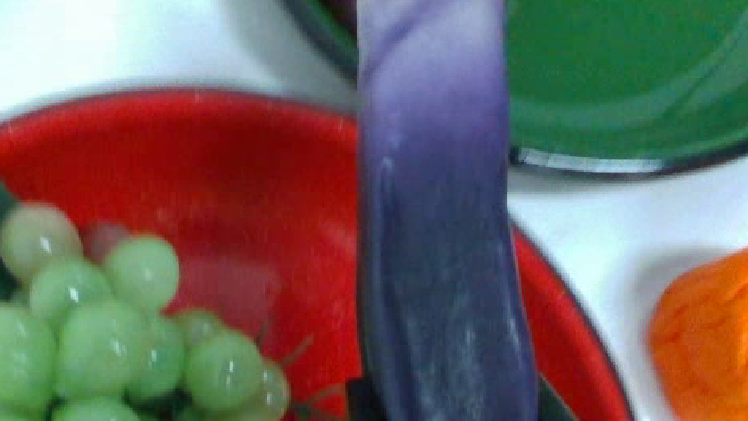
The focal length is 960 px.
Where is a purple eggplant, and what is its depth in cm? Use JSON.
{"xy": [440, 304], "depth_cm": 17.2}
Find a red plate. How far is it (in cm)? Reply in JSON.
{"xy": [248, 194], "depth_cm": 28.4}
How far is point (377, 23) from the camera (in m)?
0.186
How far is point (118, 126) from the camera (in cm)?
26.6
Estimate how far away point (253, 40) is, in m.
0.304
